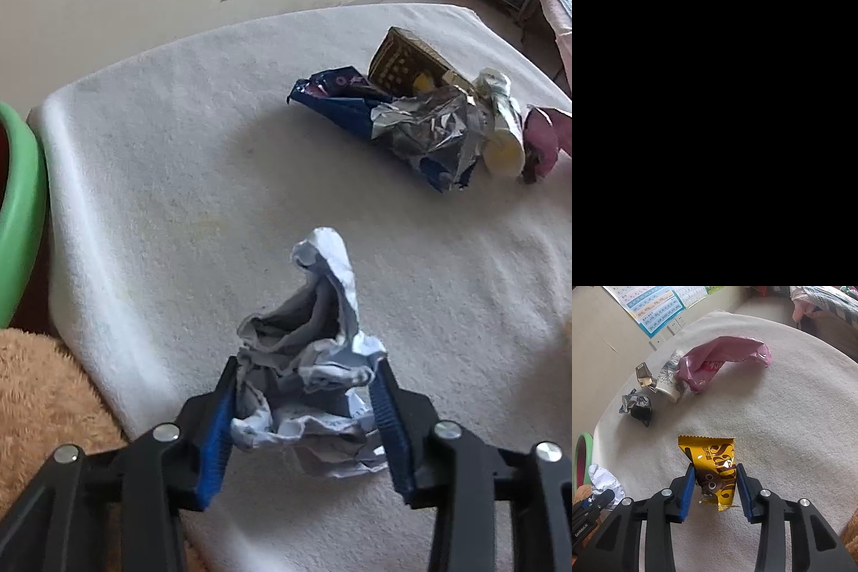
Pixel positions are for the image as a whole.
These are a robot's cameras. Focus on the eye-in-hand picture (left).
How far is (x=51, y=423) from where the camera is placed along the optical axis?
81 millimetres

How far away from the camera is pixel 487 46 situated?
298 millimetres

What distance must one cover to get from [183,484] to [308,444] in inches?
2.01

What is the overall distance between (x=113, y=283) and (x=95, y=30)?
48.8cm

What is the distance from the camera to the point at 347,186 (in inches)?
7.51

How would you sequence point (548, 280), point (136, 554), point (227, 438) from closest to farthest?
point (136, 554), point (227, 438), point (548, 280)

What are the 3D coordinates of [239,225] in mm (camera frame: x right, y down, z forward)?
(-24, -31, 176)

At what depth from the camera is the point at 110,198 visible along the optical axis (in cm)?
17.6

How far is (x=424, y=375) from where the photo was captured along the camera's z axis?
15.4 cm

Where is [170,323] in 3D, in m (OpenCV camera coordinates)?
(-0.053, 0.017, 0.154)

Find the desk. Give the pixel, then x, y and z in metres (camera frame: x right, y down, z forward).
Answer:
(198, 159), at (-0.051, -0.073, 0.190)

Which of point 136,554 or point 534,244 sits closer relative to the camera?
point 136,554

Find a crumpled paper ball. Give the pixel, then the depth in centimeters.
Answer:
(310, 370), 9.9 centimeters

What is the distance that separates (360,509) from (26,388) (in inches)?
5.48

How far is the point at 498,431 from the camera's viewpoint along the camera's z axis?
145mm

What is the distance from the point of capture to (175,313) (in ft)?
0.51

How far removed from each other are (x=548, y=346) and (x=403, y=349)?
0.10m

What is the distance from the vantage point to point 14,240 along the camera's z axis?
13.9 centimetres

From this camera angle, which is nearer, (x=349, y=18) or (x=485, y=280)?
(x=485, y=280)
